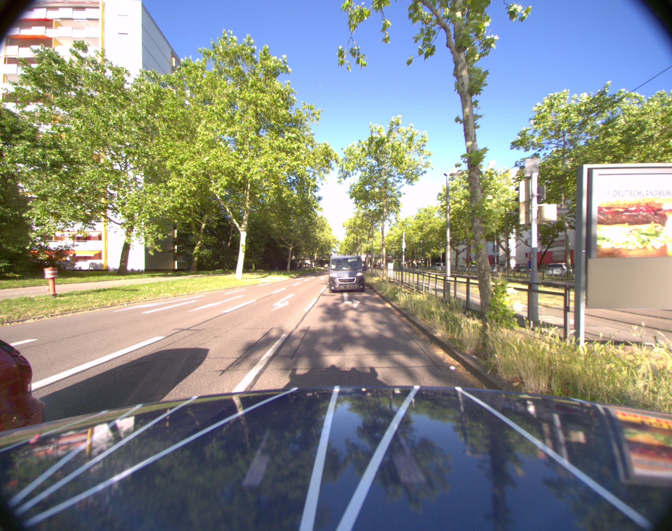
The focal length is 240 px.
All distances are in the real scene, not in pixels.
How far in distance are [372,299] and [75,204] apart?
20.1m

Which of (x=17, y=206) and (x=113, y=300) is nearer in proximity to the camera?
(x=113, y=300)

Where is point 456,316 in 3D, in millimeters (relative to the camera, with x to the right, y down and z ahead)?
(3132, 1257, 6191)

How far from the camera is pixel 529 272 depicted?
564 cm

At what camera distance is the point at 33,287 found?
512 inches

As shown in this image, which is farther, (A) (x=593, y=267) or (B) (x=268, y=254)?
(B) (x=268, y=254)

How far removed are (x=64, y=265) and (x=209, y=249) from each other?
18369mm

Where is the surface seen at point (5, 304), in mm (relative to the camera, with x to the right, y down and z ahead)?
(-12310, 1333, 8760)

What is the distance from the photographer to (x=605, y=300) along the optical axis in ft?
10.4

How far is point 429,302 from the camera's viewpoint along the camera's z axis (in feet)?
26.3

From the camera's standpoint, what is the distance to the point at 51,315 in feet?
27.0

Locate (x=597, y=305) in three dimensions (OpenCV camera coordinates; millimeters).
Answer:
(3473, 491, 3153)

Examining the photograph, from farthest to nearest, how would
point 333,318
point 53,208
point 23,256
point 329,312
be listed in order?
point 23,256, point 53,208, point 329,312, point 333,318

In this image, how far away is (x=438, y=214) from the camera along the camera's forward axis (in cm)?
4865

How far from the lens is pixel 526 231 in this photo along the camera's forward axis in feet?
18.8

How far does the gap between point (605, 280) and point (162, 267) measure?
47989 mm

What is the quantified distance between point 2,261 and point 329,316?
19.8 meters

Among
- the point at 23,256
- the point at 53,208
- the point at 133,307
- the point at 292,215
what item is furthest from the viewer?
the point at 292,215

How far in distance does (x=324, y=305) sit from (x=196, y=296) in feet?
29.6

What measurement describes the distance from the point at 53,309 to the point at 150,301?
3.21m

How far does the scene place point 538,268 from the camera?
5.48 meters

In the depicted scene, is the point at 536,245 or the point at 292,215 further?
the point at 292,215

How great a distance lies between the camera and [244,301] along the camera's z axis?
12.0 meters
